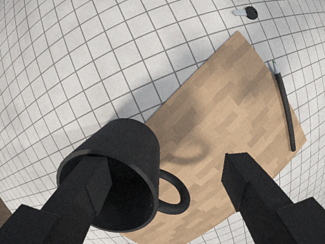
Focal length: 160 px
From the mug @ (127, 185) to the pen @ (285, 107) it is 22.6 cm.
The real-world distance between point (268, 5) and the key @ (246, 13) is approximately 4.7 cm.
The image puts the pen @ (285, 107) at a depth of 17.1 cm.
